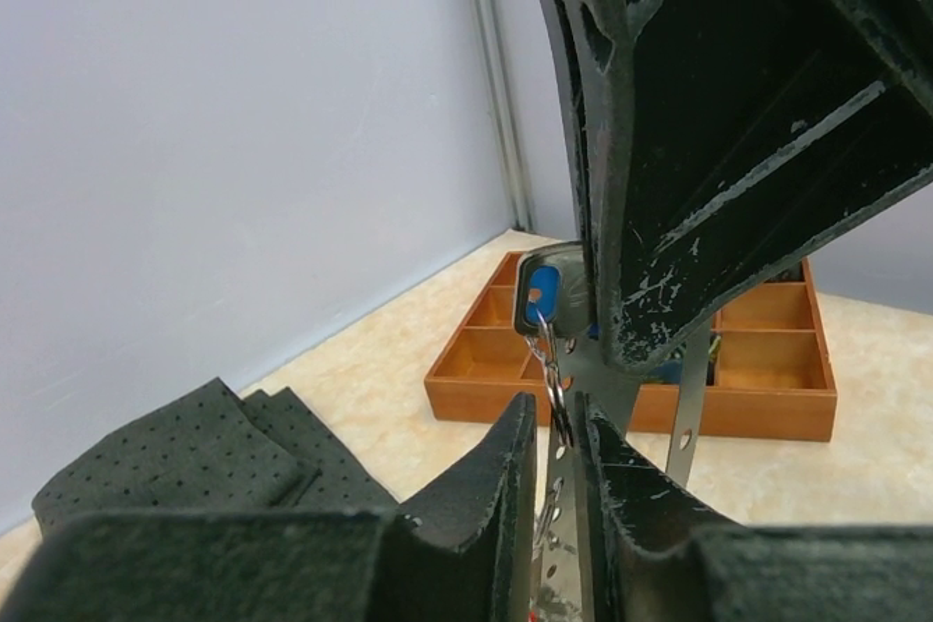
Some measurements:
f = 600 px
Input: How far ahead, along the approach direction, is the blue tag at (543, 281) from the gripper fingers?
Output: 1.0 cm.
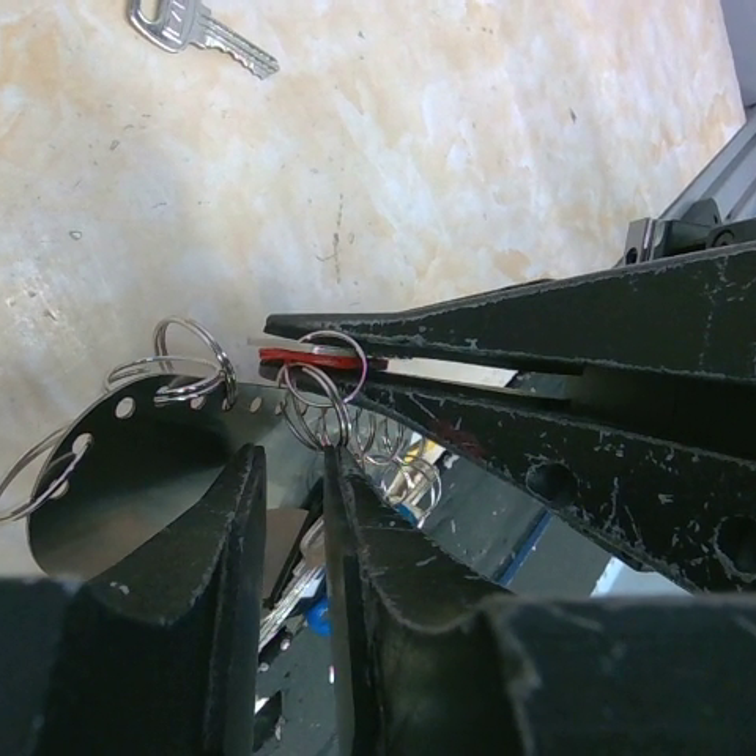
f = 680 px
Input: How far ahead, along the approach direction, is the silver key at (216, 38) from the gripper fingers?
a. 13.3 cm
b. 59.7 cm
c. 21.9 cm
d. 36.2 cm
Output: a
